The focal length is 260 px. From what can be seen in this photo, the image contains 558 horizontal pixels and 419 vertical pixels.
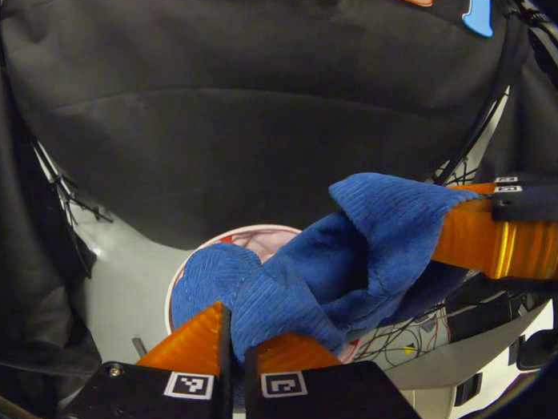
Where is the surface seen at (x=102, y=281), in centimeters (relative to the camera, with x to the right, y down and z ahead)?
(-53.9, 27.0, 63.4)

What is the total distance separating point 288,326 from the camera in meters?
0.108

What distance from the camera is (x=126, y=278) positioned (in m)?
0.666

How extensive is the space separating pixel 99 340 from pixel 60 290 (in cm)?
22.5

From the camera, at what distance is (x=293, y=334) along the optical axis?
10.8 centimetres

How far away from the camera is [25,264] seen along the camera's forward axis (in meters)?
0.370

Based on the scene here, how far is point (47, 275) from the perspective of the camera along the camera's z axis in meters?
0.445

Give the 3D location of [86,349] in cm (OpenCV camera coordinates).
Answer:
(-57.0, 52.2, 51.5)

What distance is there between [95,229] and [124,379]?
0.853m

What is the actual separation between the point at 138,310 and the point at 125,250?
0.740 ft

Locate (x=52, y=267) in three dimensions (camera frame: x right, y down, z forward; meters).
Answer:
(-0.587, 0.189, 0.464)

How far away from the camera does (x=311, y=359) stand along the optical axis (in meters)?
0.090

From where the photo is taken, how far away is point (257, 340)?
0.332 ft

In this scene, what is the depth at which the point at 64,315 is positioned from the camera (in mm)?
485

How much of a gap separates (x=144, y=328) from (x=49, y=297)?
1.004 ft

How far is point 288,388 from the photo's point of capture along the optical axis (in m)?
0.064
